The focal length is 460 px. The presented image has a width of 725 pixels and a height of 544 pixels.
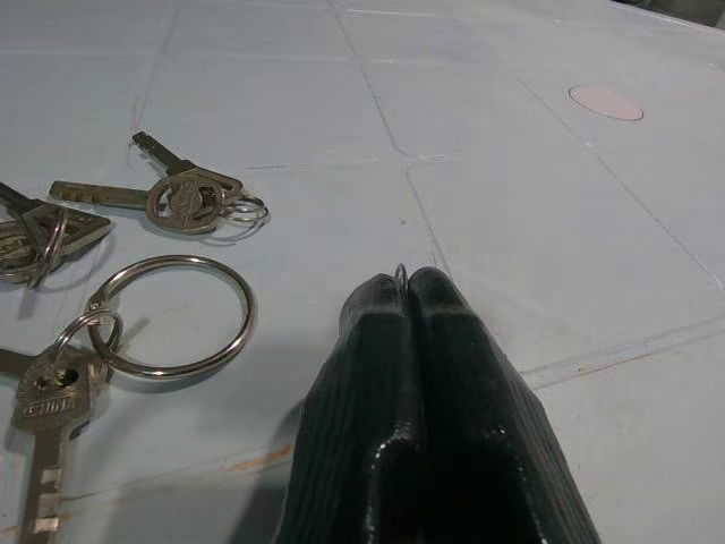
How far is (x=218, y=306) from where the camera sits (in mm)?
124

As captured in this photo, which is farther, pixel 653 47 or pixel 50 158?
pixel 653 47

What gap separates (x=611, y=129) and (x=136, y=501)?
10.89 inches

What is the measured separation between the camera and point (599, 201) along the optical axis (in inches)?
7.73

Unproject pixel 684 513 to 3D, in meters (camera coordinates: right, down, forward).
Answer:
(0.071, 0.055, 0.100)

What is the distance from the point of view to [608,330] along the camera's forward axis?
0.456ft

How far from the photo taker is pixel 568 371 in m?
0.125

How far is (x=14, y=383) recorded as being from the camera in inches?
3.98

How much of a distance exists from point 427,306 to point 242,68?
0.209 meters

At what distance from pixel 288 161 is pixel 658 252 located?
148 mm

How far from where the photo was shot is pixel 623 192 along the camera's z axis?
0.674 ft

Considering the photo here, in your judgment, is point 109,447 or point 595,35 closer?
point 109,447

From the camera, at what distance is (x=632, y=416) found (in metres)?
0.117

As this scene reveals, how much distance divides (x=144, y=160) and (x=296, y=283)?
82 mm

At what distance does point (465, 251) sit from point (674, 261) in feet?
0.276

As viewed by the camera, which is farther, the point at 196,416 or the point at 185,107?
the point at 185,107

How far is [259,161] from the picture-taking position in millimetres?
178

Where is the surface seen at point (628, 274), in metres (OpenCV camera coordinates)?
(0.094, 0.004, 0.161)

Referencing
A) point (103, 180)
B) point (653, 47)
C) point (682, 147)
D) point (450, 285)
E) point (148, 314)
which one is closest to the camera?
point (450, 285)

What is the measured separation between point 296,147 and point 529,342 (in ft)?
0.391

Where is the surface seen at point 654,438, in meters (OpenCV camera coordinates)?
(0.072, 0.043, 0.113)

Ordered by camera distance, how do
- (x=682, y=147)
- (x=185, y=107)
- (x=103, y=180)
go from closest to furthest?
(x=103, y=180) → (x=185, y=107) → (x=682, y=147)

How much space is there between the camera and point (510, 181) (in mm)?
196
